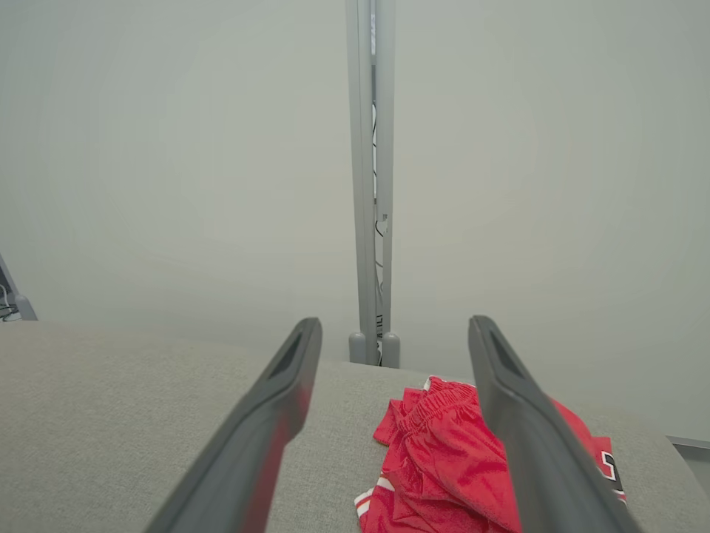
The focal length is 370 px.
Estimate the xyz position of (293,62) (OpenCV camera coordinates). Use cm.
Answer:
(-9.9, -32.9, 59.0)

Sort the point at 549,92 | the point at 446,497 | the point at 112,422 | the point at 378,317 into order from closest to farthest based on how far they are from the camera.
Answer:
the point at 446,497 → the point at 112,422 → the point at 549,92 → the point at 378,317

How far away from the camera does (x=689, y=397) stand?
0.634 m

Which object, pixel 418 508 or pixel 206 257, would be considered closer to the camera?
pixel 418 508

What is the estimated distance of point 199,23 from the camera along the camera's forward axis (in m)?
0.590

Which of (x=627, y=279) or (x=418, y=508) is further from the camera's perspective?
(x=627, y=279)

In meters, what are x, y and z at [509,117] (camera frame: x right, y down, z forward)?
(0.241, -0.234, 0.545)

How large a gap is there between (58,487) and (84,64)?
0.688 m

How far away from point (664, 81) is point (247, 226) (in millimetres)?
734

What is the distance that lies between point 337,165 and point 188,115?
28.2 centimetres

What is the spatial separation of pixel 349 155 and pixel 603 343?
0.587 m

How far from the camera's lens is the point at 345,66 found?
0.579m

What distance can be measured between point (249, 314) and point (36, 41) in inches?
25.22

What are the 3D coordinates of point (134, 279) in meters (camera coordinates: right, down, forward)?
(-0.507, 0.029, 0.881)

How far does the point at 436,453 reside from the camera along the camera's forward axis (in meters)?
0.270

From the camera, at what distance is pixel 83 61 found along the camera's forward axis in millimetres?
666

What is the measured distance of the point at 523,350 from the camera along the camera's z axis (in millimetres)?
698

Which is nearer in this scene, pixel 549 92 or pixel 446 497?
pixel 446 497

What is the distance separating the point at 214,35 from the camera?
593 mm

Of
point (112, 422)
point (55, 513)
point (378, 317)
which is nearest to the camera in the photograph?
point (55, 513)

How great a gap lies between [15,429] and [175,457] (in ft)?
0.648

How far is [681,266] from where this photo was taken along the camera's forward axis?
21.62 inches

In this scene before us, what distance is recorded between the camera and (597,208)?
55.6 centimetres
